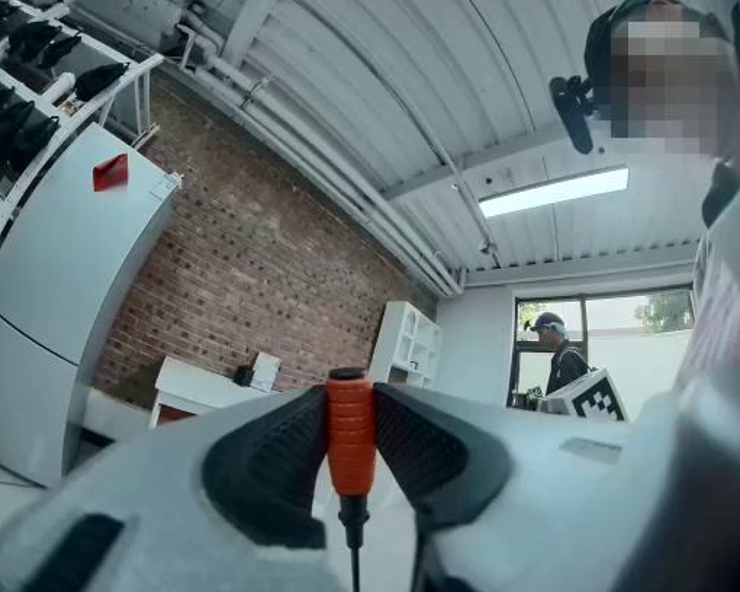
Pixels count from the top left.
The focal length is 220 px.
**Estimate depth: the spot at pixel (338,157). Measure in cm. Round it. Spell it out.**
One hundred fifty-three centimetres

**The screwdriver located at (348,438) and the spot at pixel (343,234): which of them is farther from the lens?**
The spot at pixel (343,234)

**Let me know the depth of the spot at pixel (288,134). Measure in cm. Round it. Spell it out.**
One hundred thirty-seven centimetres

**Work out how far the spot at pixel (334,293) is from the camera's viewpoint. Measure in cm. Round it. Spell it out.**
Two hundred two centimetres

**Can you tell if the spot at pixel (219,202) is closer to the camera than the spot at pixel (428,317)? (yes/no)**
Yes

